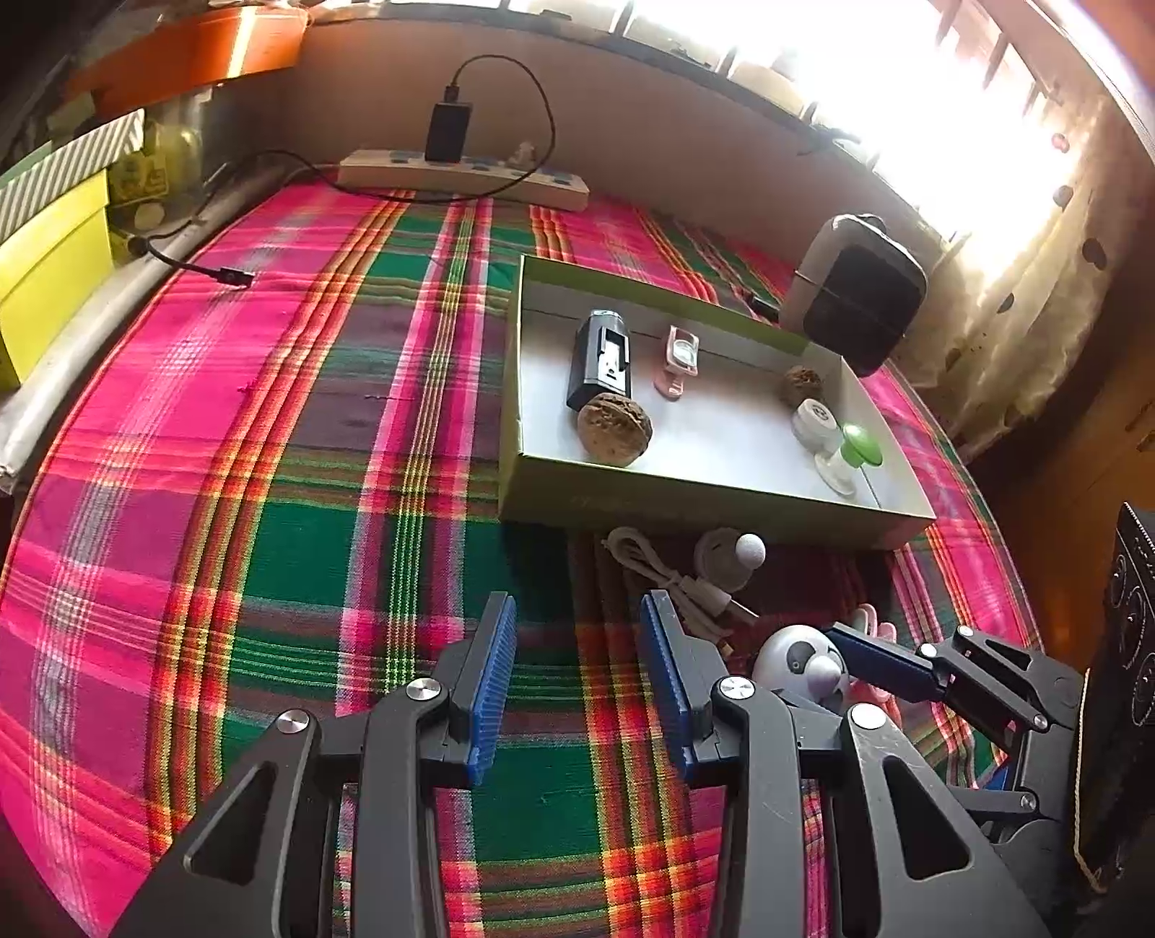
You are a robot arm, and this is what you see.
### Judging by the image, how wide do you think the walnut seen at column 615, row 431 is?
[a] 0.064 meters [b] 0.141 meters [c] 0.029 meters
c

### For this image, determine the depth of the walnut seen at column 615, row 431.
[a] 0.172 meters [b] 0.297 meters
a

